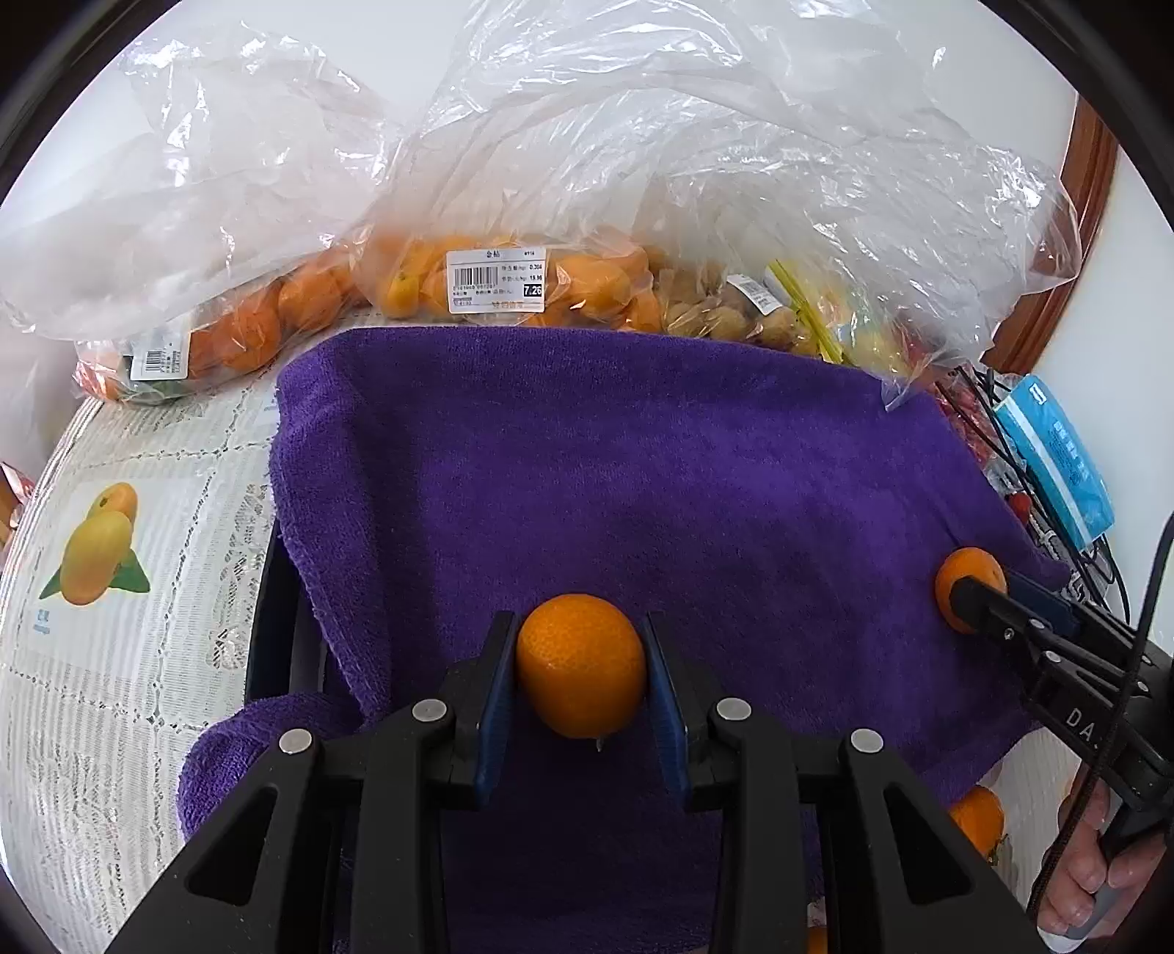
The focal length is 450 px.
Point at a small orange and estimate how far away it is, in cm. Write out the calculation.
Pixel: (580, 654)
Edge pixels: (528, 695), (637, 635)
Apparent span = √((637 - 528)² + (695 - 635)²) = 124 px
Real span ≈ 2.9 cm
Distance = focal length · real span / apparent span = 450 · 2.9 / 124 = 10.5 cm
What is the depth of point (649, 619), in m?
0.11
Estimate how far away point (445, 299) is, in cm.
22.1
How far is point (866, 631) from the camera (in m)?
0.15
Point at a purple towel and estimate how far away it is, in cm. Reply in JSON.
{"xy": [454, 475], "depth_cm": 16.4}
